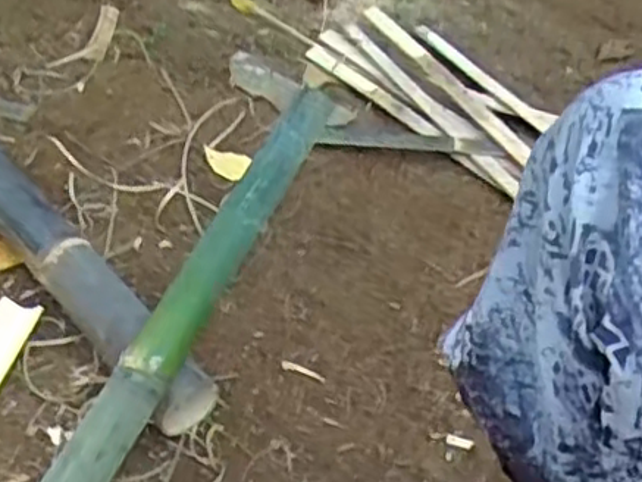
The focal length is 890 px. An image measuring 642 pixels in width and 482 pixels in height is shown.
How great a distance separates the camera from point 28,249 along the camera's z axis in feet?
3.00

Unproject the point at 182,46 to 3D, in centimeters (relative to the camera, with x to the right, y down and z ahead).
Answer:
(-19.7, -27.7, 125.4)

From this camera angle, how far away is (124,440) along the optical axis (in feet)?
2.45

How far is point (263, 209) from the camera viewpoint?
2.919ft

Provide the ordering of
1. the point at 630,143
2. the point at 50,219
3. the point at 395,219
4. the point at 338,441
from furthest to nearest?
the point at 395,219 → the point at 50,219 → the point at 338,441 → the point at 630,143

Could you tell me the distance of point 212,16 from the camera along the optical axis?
4.365 feet

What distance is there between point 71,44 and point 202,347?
1.847 feet

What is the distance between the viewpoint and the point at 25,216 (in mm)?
932

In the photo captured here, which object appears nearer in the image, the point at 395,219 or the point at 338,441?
the point at 338,441

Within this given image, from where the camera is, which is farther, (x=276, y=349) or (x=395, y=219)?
(x=395, y=219)

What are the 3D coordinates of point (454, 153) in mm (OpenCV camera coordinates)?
(166, -109, 1109)

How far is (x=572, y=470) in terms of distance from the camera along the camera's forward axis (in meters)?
0.53

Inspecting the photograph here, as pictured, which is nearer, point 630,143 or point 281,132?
point 630,143

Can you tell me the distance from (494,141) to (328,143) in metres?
0.21

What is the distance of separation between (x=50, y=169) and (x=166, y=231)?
161 millimetres

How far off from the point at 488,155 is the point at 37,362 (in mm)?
582

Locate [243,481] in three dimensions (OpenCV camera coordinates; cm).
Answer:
(-7.0, 21.6, 80.9)

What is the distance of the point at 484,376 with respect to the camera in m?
0.61

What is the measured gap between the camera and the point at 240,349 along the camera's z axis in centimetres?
90.3

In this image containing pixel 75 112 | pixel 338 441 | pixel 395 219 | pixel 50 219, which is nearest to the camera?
pixel 338 441

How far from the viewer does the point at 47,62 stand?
1203 millimetres

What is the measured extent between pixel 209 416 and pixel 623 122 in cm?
52.3

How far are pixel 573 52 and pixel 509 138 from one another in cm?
29.1
